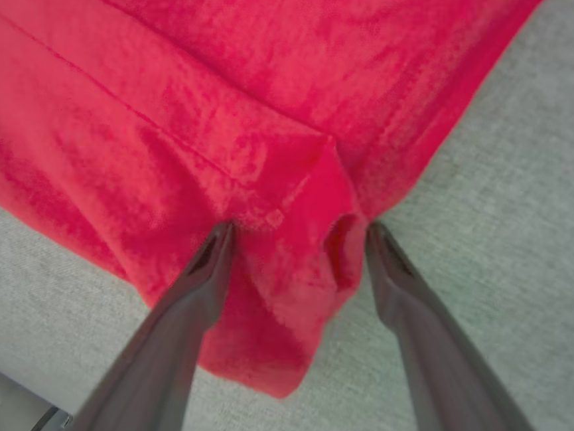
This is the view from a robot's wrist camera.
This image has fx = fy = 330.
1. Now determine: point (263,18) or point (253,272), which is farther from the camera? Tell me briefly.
Point (253,272).
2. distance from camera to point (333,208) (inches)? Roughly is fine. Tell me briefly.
Roughly 3 inches from the viewpoint.
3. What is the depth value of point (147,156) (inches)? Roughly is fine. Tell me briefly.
Close to 4 inches.
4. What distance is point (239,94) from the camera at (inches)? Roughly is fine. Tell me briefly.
About 3 inches from the camera.
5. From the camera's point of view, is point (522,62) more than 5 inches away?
no
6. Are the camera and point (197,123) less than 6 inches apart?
yes
